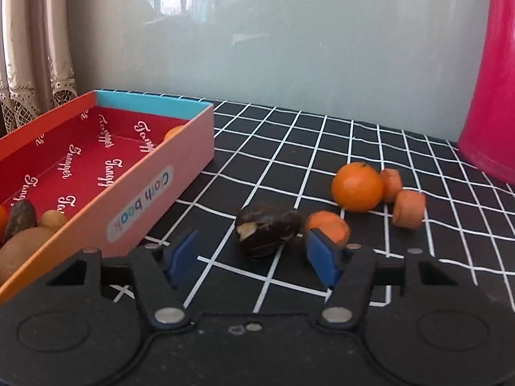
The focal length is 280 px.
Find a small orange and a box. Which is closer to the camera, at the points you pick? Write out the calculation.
Small orange: pixel (357, 187), depth ≈ 21.1 cm
Box: pixel (94, 159), depth ≈ 27.4 cm
Comparison: 21.1 < 27.4
Closer to the camera: small orange
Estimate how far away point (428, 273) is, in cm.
7.3
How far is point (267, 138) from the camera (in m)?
0.339
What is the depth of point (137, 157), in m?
0.282
